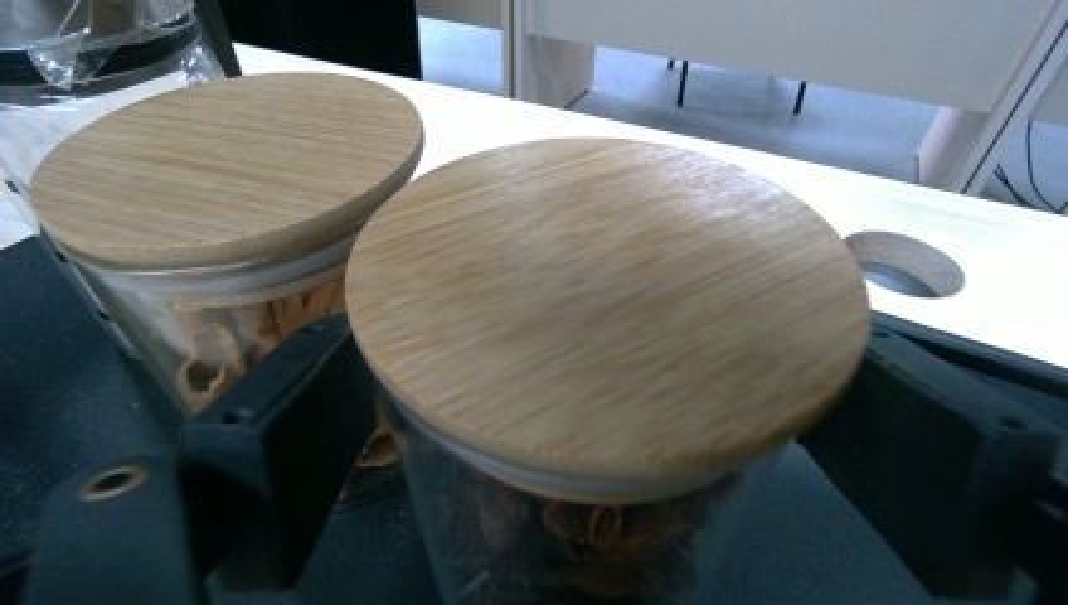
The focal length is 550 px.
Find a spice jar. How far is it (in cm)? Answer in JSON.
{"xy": [610, 306], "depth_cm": 6.4}
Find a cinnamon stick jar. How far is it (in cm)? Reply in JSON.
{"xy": [210, 195], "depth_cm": 8.9}
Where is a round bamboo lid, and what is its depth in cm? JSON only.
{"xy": [238, 170], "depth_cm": 9.5}
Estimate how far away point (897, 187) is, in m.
0.31
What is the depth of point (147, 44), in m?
0.12
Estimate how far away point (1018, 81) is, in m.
1.18
